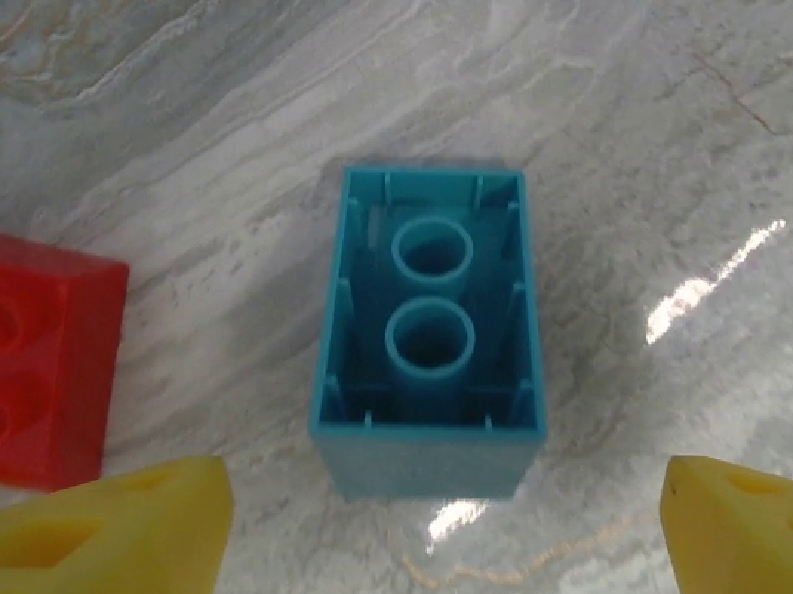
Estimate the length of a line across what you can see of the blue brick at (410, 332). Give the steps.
Actual size ≈ 3.1 cm
Edges: (323, 332), (537, 332)
Size in the image = 537 - 323 = 214 px
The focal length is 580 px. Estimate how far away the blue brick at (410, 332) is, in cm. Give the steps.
Distance = focal length * actual size / size in the image = 580 * 3.1 / 214 = 8.4 cm
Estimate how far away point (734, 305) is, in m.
0.113
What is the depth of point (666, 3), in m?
0.104
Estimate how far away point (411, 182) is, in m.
0.103
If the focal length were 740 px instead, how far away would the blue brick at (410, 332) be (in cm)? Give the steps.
Distance = focal length * actual size / size in the image = 740 * 3.1 / 214 = 10.7 cm
